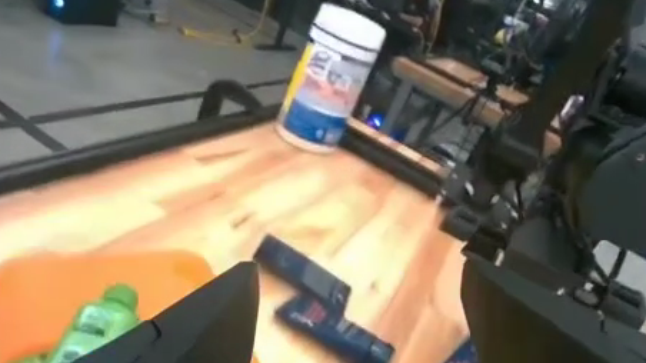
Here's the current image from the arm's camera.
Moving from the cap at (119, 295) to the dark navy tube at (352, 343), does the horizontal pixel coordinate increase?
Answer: Yes.
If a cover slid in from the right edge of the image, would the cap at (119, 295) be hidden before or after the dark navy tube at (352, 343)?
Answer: After.
